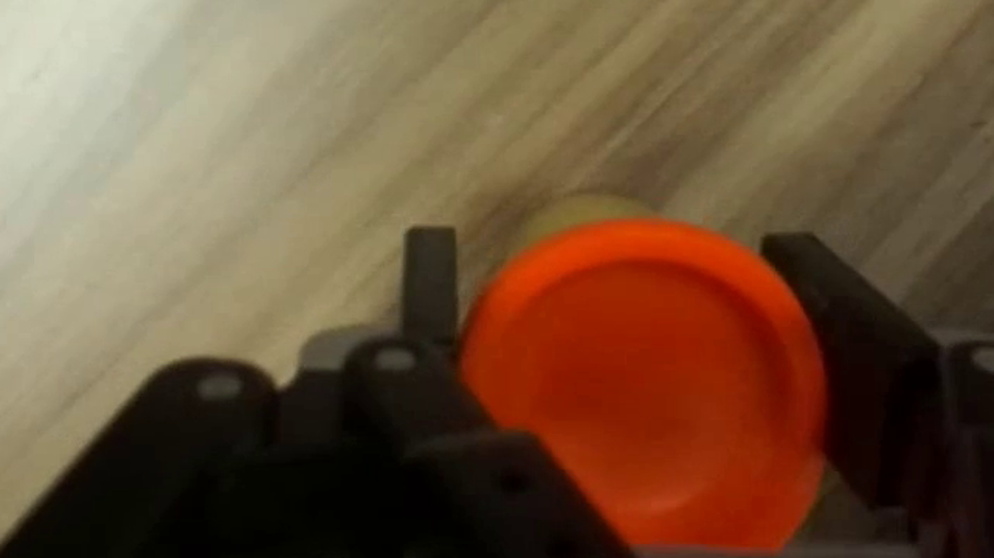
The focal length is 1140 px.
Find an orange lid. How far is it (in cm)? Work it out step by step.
Location: (641, 354)
Edge pixels: (529, 248), (810, 506)
Size in pixels = √((810 - 529)² + (506 - 248)²) = 381 px
True size ≈ 4.9 cm
Depth = focal length × true size / size in pixels = 1140 × 4.9 / 381 = 14.7 cm
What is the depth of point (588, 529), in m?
0.091
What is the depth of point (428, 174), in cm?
19.9
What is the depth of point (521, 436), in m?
0.103
